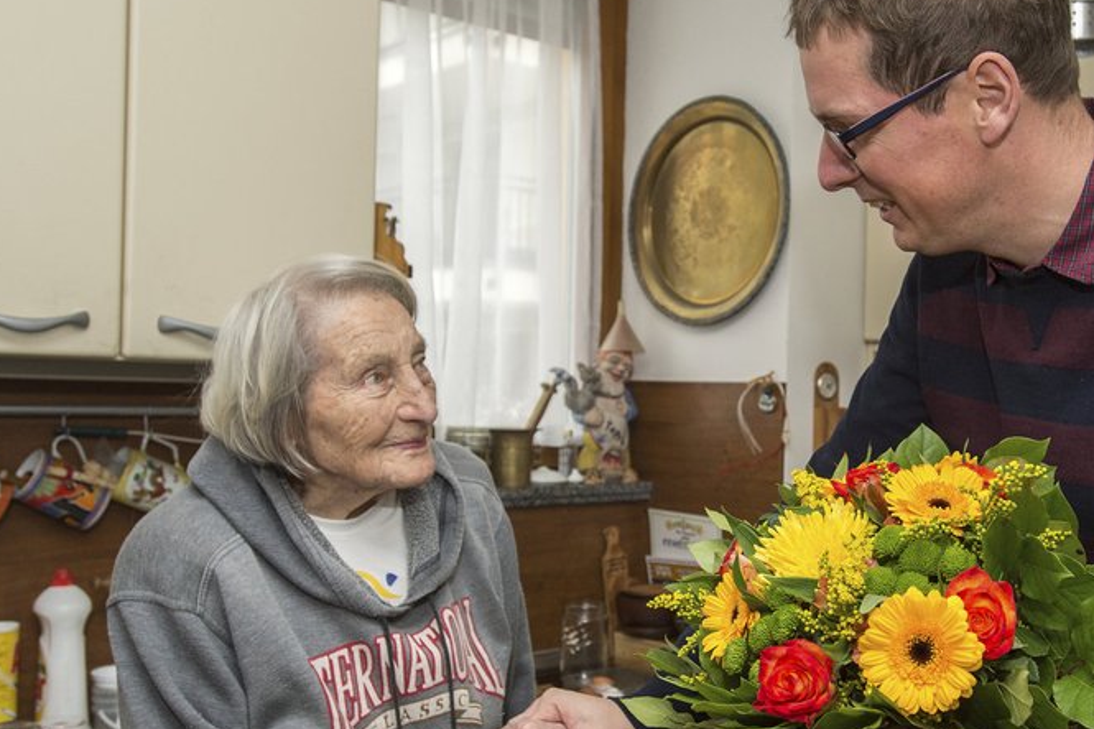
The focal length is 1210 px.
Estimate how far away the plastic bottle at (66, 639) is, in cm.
198.1
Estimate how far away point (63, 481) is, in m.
2.035
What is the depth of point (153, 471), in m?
2.104
